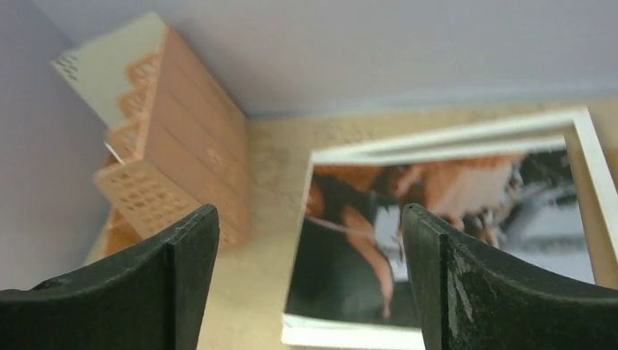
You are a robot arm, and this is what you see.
distance from camera to the spot at pixel (366, 291)? Don't use digits.
=> Fifty-five centimetres.
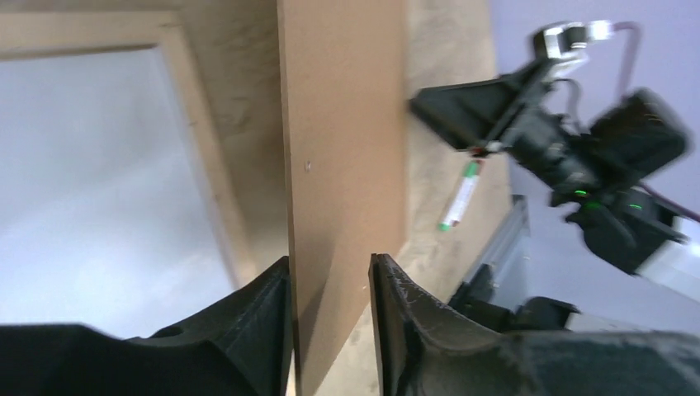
distance from camera to the spot at pixel (660, 321)? Don't use digits.
=> Sixty-five centimetres.
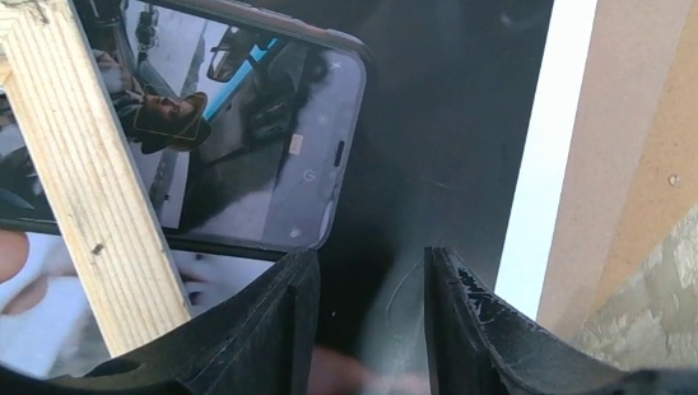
distance from camera to the spot at pixel (140, 366)? Don't use digits.
=> Eight centimetres.
